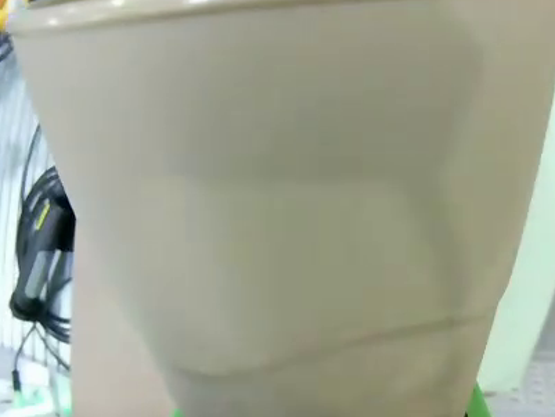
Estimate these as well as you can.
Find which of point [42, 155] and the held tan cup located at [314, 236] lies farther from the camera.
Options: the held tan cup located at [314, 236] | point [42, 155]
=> point [42, 155]
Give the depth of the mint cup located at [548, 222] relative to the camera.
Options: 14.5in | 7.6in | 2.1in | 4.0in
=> 7.6in
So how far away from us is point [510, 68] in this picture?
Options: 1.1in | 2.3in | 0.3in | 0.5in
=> 2.3in
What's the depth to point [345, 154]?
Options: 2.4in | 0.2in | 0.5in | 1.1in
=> 2.4in
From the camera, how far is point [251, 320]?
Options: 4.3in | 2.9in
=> 2.9in
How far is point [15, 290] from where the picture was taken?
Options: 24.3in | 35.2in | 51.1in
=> 24.3in
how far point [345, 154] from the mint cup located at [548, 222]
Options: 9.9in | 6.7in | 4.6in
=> 6.7in
